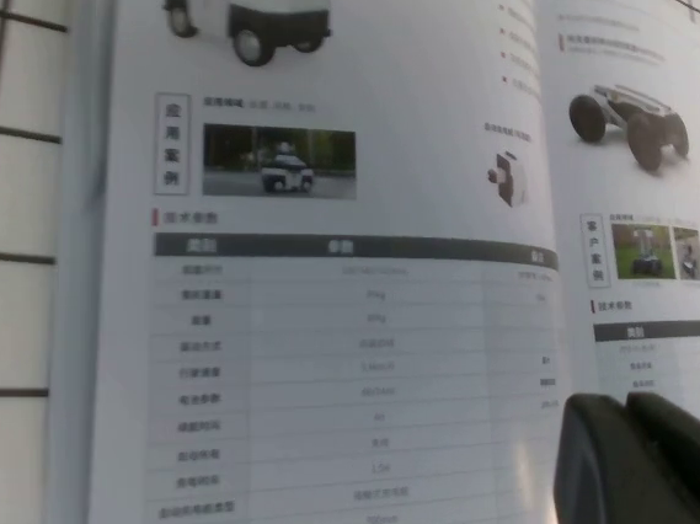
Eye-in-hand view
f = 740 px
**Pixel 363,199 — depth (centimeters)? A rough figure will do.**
Approx. 27 cm

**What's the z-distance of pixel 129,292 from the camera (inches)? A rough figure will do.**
Approx. 9 in

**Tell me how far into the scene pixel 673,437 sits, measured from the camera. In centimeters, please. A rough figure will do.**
Approx. 10 cm

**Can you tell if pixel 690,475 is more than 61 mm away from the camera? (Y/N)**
Y

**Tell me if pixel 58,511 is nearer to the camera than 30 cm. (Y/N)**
Y

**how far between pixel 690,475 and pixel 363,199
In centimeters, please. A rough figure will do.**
Approx. 19 cm

